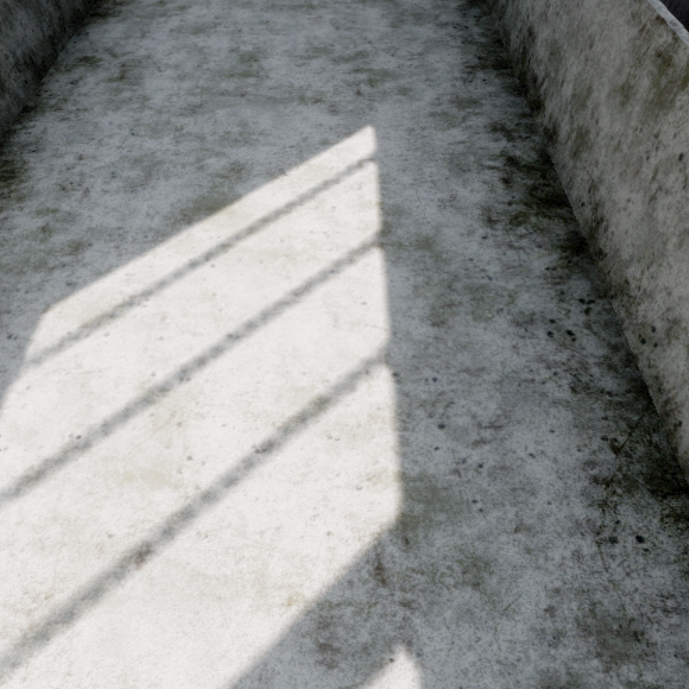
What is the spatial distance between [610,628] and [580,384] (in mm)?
875

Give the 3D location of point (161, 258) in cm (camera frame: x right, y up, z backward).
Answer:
(-94, 42, -227)

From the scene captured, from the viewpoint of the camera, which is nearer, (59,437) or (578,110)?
(59,437)

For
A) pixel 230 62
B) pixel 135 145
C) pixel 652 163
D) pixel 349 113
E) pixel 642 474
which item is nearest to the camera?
pixel 642 474

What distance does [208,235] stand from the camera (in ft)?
7.78

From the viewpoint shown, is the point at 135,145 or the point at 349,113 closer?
the point at 135,145

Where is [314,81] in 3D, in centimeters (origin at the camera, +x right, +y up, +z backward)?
(-23, 183, -333)

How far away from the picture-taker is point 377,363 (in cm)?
189

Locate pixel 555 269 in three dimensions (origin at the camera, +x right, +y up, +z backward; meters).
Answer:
(0.99, 0.34, -2.22)

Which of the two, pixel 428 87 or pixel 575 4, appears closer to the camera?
pixel 575 4

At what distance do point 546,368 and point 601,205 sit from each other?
89 centimetres

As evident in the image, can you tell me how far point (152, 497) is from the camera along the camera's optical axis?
153 centimetres

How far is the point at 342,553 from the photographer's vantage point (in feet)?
4.70

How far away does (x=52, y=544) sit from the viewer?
1.42m

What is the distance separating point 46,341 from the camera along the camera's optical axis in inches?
76.7

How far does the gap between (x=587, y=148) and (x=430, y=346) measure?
52.3 inches

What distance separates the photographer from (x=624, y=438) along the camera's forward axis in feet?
5.58

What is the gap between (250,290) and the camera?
2.14m

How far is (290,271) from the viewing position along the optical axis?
7.26ft

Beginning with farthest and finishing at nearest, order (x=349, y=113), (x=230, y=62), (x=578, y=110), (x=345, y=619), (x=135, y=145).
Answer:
(x=230, y=62)
(x=349, y=113)
(x=135, y=145)
(x=578, y=110)
(x=345, y=619)

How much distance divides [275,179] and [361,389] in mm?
1489

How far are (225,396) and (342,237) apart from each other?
3.47ft

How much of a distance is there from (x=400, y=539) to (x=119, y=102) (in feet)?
11.1
